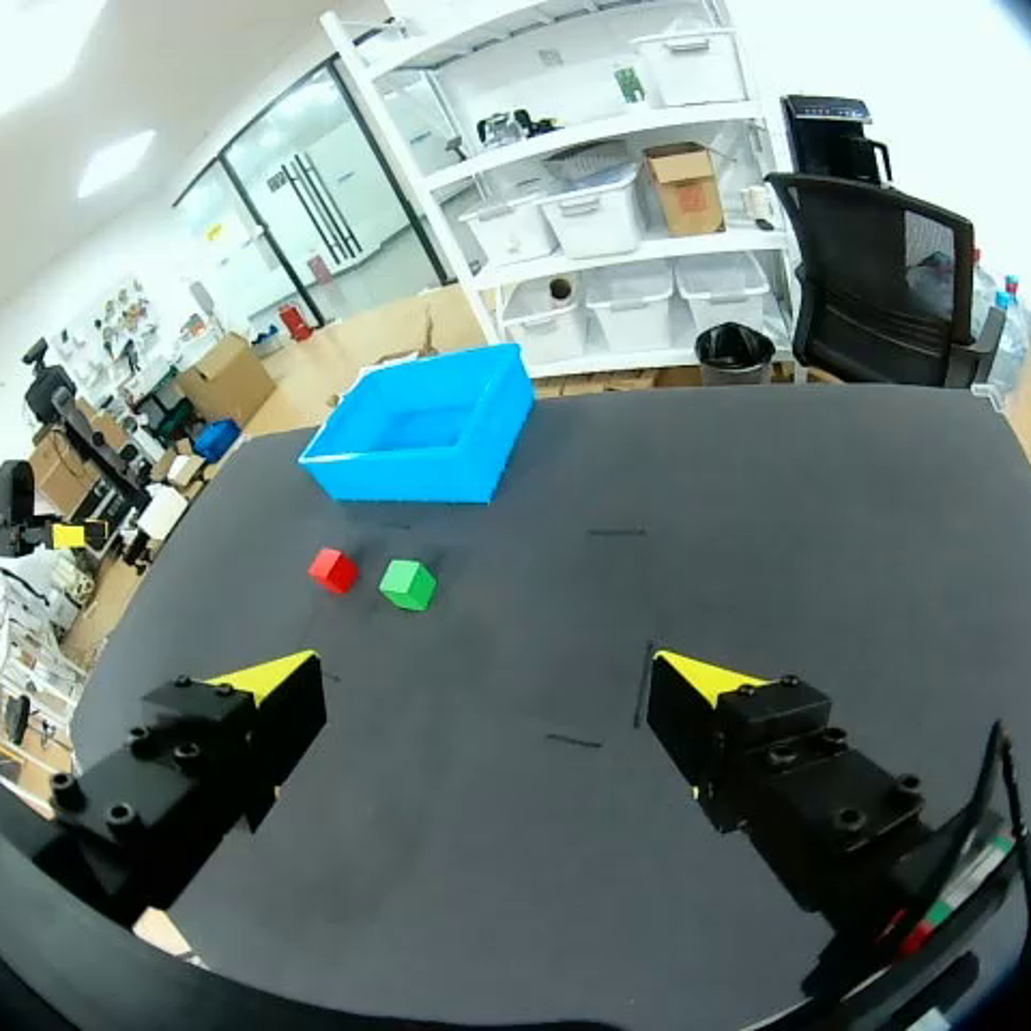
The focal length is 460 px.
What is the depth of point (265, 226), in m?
3.15
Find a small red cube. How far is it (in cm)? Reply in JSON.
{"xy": [331, 570], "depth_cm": 39.6}
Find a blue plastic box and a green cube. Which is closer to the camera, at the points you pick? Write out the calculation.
Blue plastic box: at (428, 428), depth ≈ 54.3 cm
Green cube: at (409, 585), depth ≈ 34.7 cm
Comparison: 34.7 < 54.3
Closer to the camera: green cube
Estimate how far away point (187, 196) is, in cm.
284.9
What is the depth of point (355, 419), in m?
0.54
